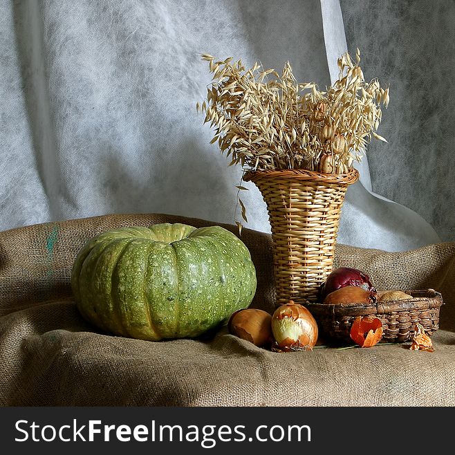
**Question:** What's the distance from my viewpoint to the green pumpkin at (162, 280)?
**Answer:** 1382 mm.

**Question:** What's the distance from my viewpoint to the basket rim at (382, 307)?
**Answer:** 1353 mm.

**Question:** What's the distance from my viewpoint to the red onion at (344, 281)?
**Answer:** 1462 mm.

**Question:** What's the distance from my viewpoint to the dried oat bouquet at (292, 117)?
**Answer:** 1493 mm.

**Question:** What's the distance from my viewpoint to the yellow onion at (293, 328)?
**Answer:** 1346 mm.

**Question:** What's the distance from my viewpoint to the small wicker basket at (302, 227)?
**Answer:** 1505 mm.

